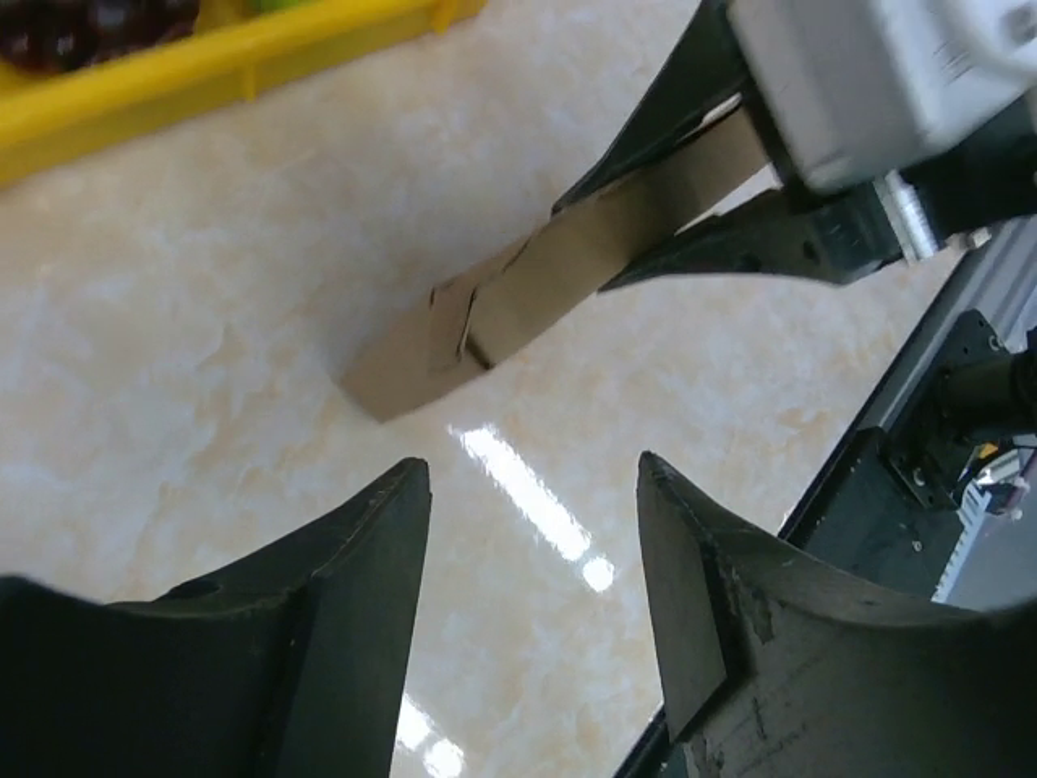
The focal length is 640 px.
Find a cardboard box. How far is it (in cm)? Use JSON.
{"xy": [480, 316], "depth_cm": 19.9}
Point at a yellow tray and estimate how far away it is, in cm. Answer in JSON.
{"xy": [59, 117], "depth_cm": 24.0}
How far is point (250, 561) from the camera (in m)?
0.087
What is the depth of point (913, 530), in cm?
47.2
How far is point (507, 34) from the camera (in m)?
0.411
